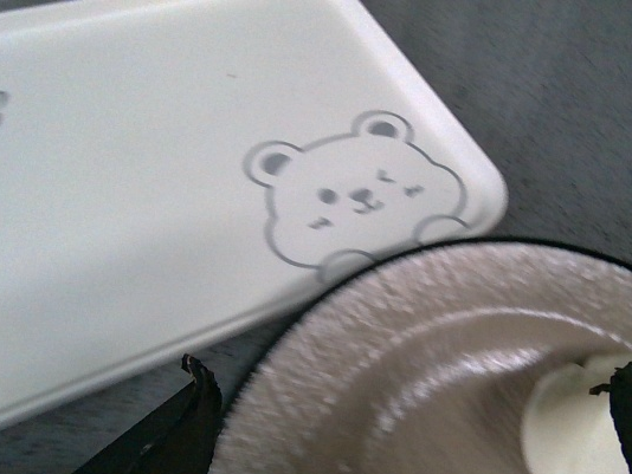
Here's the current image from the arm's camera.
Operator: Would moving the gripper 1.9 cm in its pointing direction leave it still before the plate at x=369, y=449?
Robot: yes
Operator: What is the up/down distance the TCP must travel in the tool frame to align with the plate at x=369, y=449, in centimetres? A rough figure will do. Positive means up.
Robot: -6
